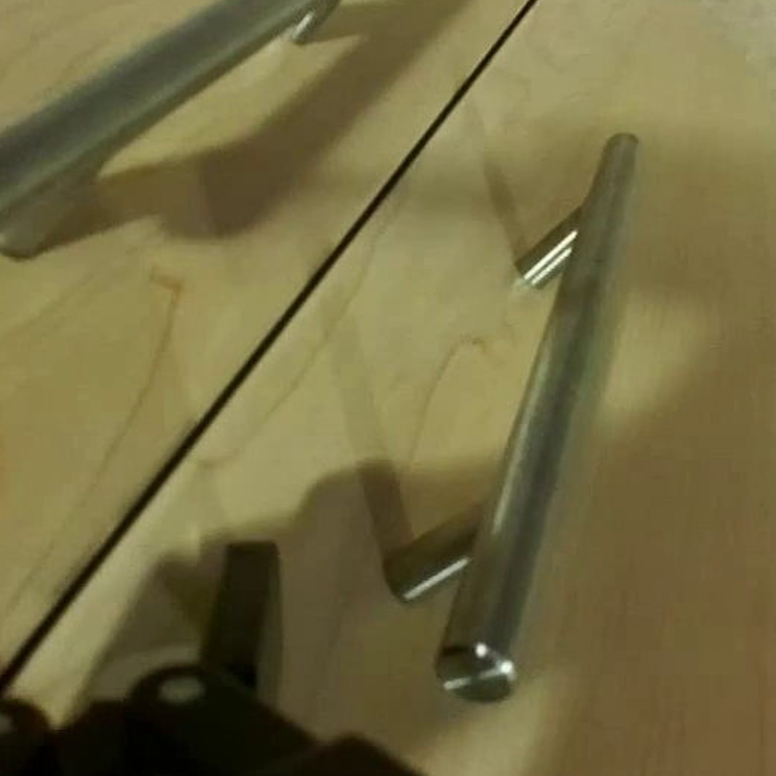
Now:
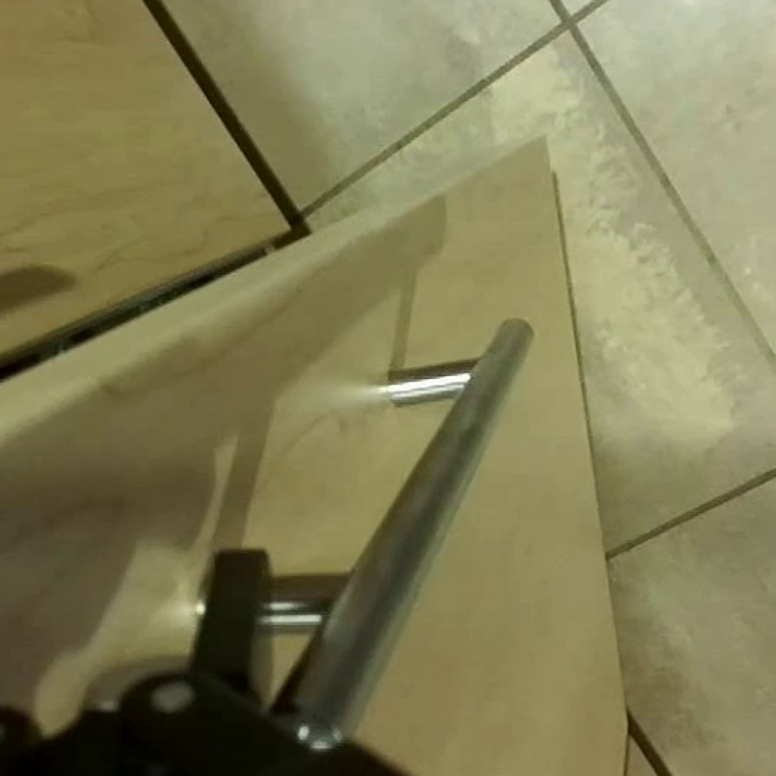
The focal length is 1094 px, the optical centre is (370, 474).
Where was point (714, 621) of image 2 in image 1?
out of view
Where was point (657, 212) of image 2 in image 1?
out of view
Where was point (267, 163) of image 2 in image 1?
out of view
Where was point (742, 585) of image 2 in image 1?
out of view
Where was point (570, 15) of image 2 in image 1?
out of view
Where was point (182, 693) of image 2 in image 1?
on the gripper
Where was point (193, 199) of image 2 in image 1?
out of view
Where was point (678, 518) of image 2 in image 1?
out of view
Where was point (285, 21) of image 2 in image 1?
out of view
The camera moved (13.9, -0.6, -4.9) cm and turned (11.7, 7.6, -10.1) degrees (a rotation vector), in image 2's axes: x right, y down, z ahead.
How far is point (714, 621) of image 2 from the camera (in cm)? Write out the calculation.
Match in image 1: out of view, so can't triangulate
Depth by eye ≈ 85.3 cm
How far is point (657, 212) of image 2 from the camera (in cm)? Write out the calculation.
Match in image 1: out of view, so can't triangulate
Depth by eye ≈ 76.3 cm
